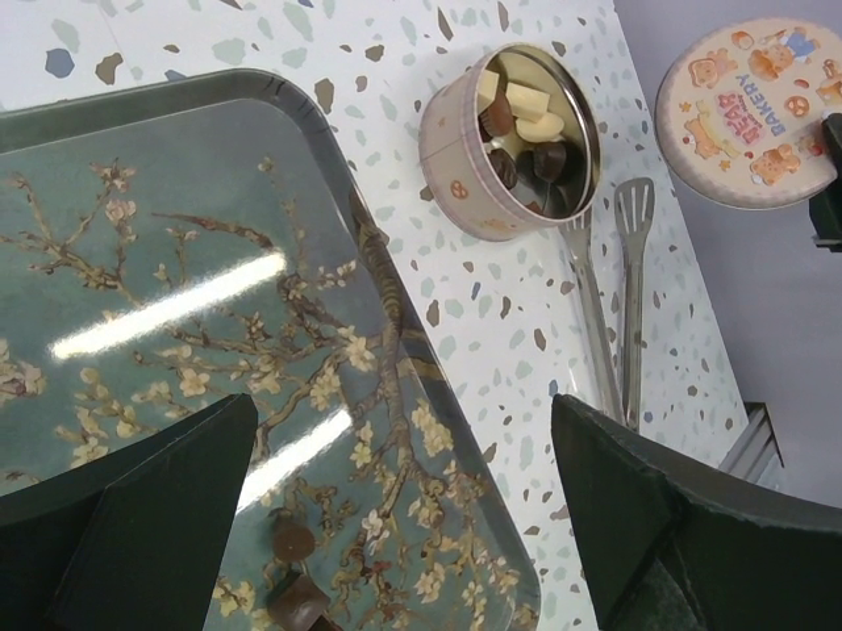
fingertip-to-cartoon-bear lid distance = 34 centimetres.
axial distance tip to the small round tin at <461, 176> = 24 centimetres.
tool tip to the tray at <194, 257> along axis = 14 centimetres.
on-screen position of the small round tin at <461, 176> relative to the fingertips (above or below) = Above.
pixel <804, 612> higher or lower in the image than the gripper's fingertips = Lower.
